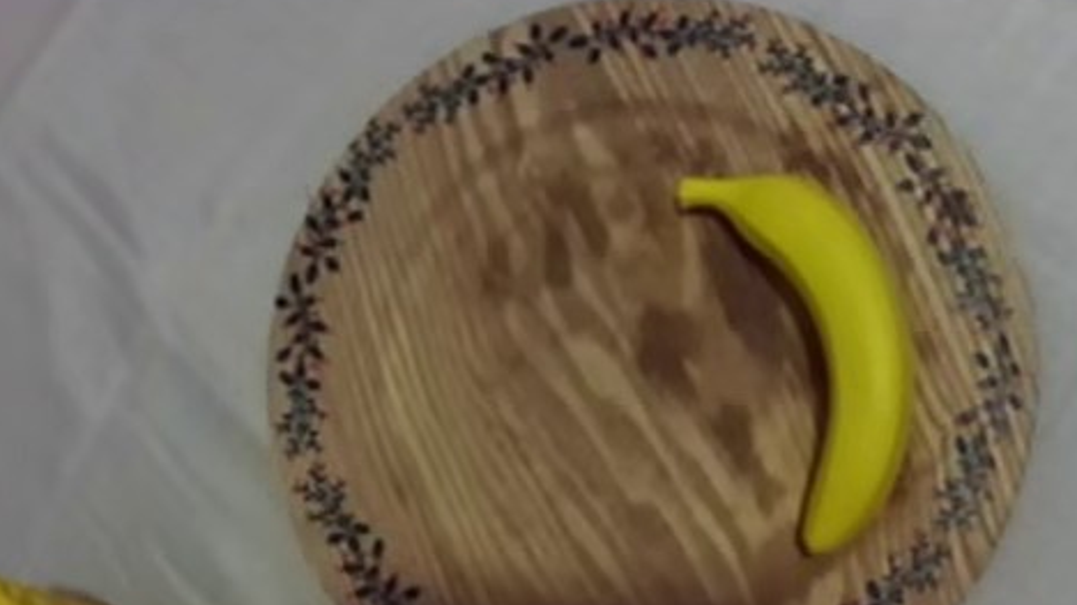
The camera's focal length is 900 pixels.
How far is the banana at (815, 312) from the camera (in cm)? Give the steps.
Actual size: about 14.2 cm
Opposite edges: (766, 176), (885, 505)
Size in pixels = sqrt((885 - 766)^2 + (505 - 176)^2) = 350 px
Depth = focal length * actual size / size in pixels = 900 * 14.2 / 350 = 36.5 cm
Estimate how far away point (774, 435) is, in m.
0.36
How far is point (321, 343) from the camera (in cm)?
38.5
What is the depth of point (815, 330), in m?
0.36
